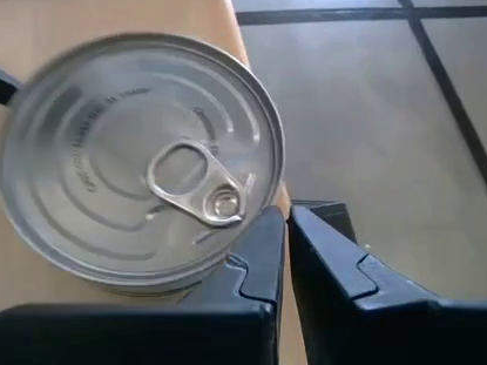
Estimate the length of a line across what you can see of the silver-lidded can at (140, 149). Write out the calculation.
Physical size ≈ 8.1 cm
Edges: (48, 258), (224, 53)
Apparent size = √((224 - 48)² + (258 - 53)²) = 270 px
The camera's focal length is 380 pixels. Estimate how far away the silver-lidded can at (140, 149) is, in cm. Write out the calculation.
Depth = focal length · physical size / apparent size = 380 · 8.1 / 270 = 11.4 cm
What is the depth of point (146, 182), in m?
0.119
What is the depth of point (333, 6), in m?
1.671
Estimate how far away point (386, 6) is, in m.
1.722
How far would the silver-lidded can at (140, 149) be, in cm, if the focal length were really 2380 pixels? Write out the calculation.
Depth = focal length · physical size / apparent size = 2380 · 8.1 / 270 = 71.4 cm
